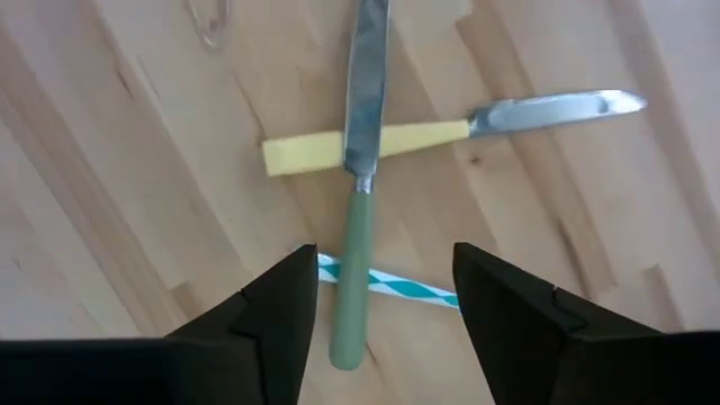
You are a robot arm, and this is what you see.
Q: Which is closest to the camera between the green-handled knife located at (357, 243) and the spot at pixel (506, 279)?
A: I'd say the spot at pixel (506, 279).
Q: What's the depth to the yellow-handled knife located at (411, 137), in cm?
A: The depth is 19.9 cm.
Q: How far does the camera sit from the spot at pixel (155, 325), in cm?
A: About 20.7 cm.
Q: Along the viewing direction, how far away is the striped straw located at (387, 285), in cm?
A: About 20.9 cm from the camera.
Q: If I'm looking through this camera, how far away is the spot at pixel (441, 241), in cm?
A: I'd say 21.2 cm.
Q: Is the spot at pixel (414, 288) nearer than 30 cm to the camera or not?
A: yes
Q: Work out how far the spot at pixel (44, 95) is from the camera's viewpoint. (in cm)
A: Approximately 18.8 cm.
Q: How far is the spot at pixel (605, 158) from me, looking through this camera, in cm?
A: Estimated at 21.2 cm.
